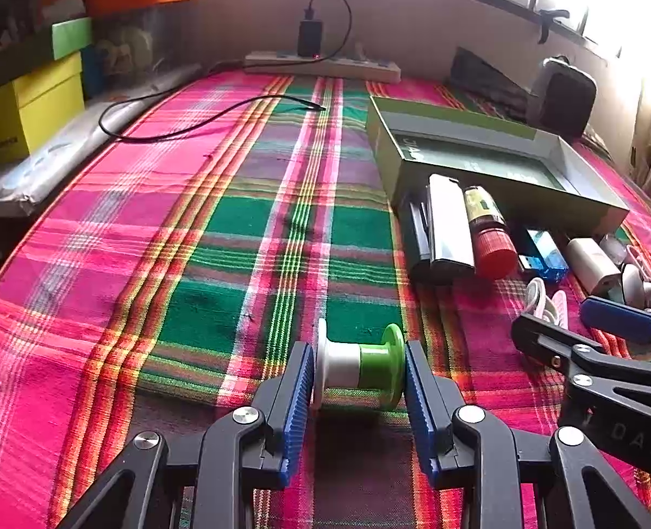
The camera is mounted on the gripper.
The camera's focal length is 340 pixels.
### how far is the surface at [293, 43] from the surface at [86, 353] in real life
613 mm.

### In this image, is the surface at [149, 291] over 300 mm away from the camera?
No.

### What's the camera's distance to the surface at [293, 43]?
532 mm.

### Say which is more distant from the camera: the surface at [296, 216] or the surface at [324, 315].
The surface at [296, 216].

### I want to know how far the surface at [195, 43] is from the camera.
521 mm.

